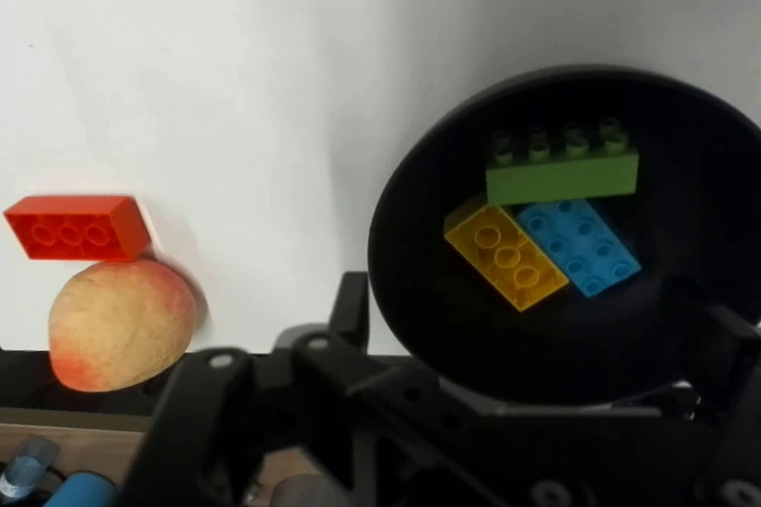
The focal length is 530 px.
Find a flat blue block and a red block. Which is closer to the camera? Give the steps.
Flat blue block: pixel (581, 247), depth ≈ 25.1 cm
Red block: pixel (79, 228), depth ≈ 29.4 cm
Comparison: 25.1 < 29.4
Closer: flat blue block
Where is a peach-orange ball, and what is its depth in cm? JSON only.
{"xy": [118, 327], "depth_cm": 28.0}
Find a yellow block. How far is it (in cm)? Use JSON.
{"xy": [505, 256], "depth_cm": 26.0}
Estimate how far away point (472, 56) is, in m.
0.237
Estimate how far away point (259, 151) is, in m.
0.276
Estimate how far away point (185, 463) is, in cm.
8.1
